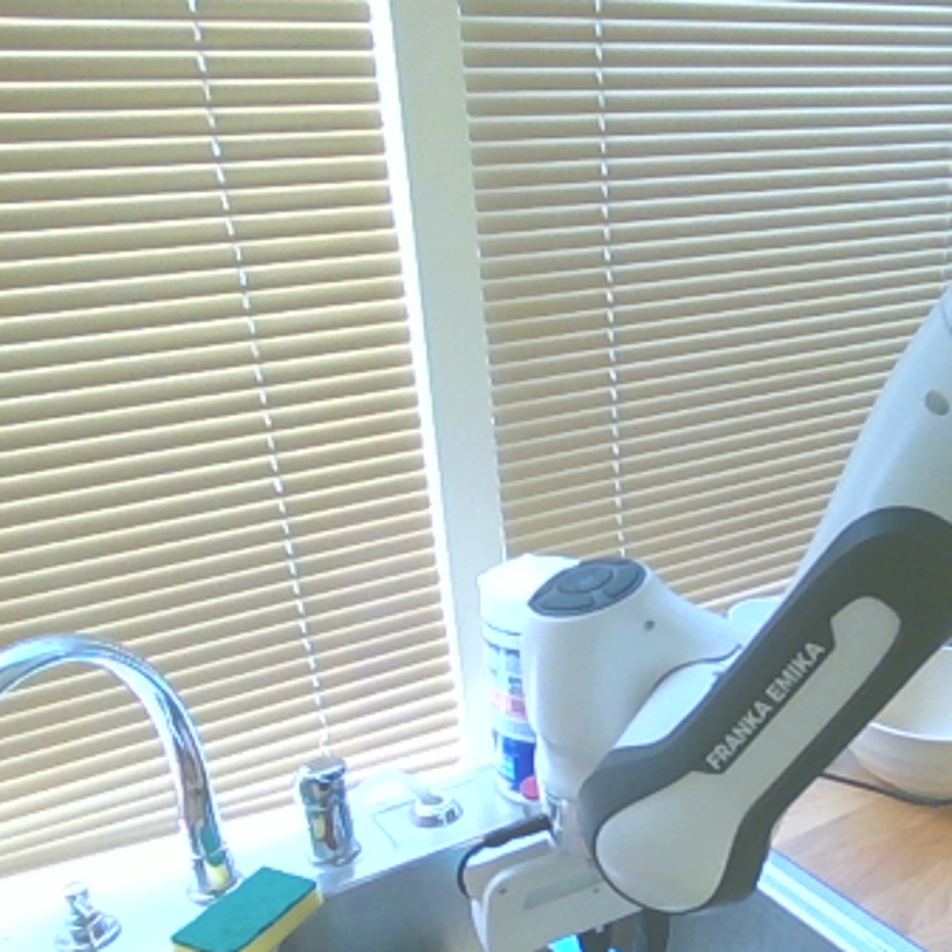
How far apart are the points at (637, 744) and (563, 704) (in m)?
0.09
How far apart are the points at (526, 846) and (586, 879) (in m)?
0.05
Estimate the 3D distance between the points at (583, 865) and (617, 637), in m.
0.18
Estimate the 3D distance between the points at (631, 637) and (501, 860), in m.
0.18
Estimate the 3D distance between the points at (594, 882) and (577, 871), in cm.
1.6
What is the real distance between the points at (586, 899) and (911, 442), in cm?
39.4
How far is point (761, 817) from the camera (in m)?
0.52
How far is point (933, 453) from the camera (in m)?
0.45
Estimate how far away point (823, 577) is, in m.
0.47
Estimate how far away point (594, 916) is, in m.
0.74
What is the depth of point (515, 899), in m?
0.71
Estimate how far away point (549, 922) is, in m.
0.73
